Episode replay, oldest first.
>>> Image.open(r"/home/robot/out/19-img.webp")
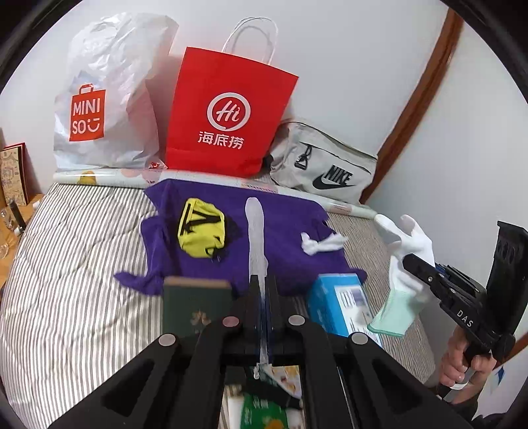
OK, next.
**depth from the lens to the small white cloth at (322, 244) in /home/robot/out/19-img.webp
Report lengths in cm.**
38.3 cm

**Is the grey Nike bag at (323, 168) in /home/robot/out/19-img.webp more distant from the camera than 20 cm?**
yep

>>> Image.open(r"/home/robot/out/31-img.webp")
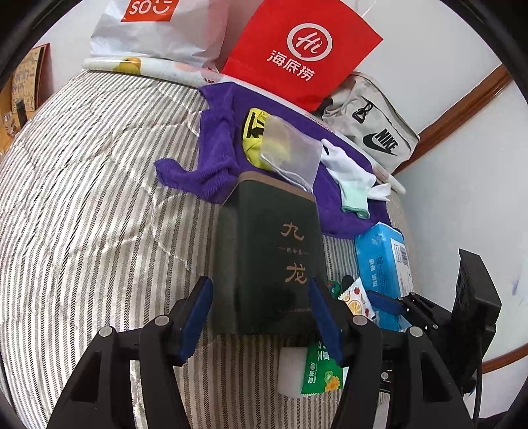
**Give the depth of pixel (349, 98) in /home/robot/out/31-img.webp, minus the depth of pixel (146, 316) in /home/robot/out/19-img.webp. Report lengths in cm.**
15.7 cm

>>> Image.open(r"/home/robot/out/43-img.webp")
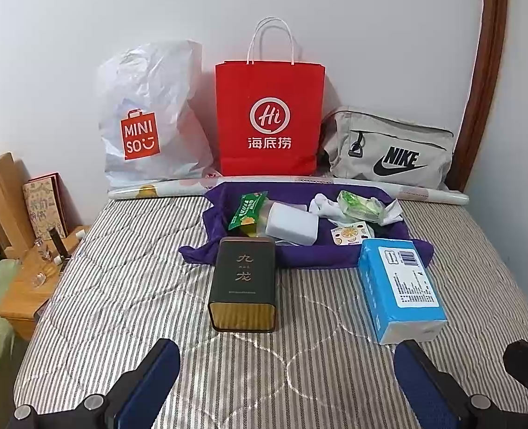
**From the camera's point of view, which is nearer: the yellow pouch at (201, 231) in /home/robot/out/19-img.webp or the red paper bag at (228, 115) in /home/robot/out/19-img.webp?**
the yellow pouch

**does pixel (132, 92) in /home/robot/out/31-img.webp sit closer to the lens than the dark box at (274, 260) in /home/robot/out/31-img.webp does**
nope

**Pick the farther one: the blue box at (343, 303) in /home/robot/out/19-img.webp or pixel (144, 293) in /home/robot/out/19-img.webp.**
the blue box at (343, 303) in /home/robot/out/19-img.webp

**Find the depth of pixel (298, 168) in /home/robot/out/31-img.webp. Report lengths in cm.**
23.5 cm

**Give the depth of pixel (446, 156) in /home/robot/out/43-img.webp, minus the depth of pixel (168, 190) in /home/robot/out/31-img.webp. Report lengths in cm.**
44.0 cm

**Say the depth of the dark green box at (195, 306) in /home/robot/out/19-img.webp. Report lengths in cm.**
19.1 cm

